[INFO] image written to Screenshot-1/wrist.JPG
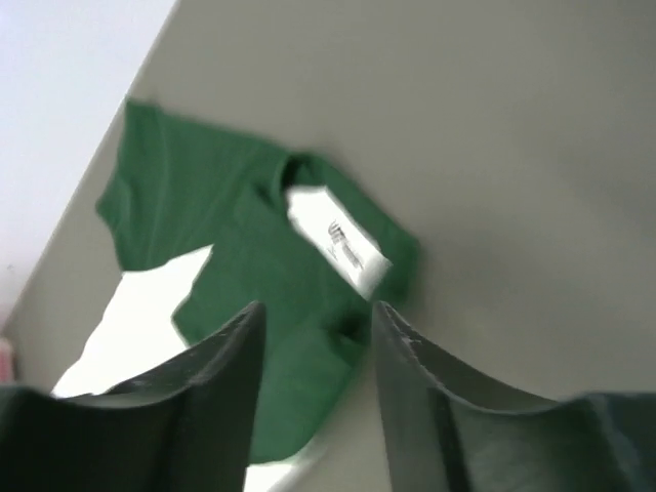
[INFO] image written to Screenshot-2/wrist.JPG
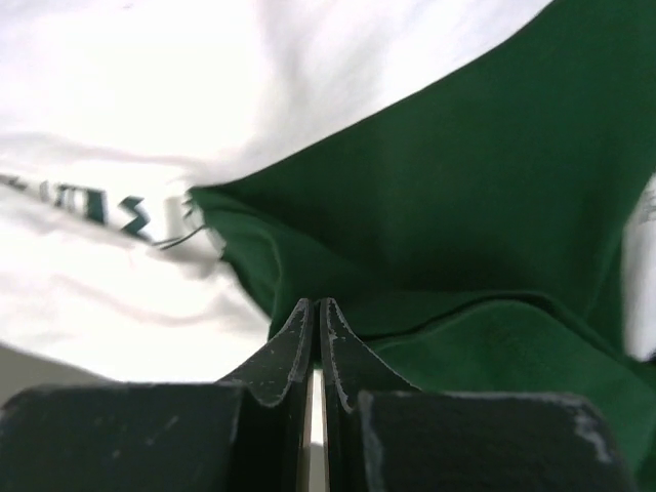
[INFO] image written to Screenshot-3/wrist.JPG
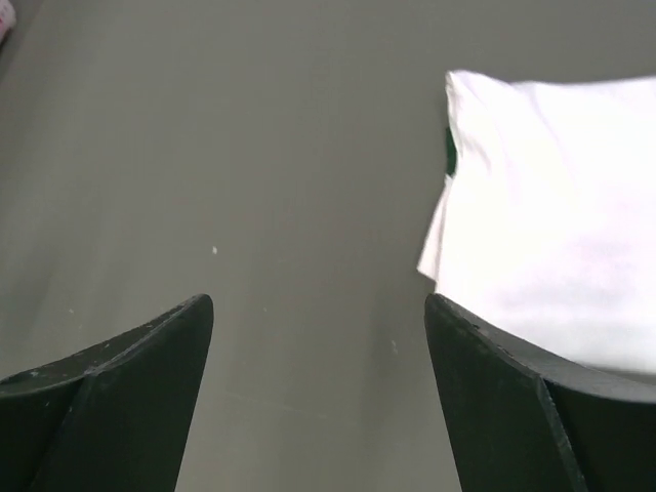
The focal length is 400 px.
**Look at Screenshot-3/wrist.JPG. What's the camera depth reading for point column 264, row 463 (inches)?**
11.6 in

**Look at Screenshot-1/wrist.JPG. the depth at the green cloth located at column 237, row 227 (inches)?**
15.1 in

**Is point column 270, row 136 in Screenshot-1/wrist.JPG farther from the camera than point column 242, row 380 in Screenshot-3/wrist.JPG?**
yes

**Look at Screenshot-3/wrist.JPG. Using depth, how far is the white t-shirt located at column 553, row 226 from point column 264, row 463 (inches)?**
10.6 in

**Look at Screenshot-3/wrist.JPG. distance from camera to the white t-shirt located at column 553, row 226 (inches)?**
11.1 in

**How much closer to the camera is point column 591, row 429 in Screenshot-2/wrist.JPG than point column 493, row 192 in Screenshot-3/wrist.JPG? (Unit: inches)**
10.6 in

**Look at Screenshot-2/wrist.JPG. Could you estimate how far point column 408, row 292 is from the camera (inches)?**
8.5 in

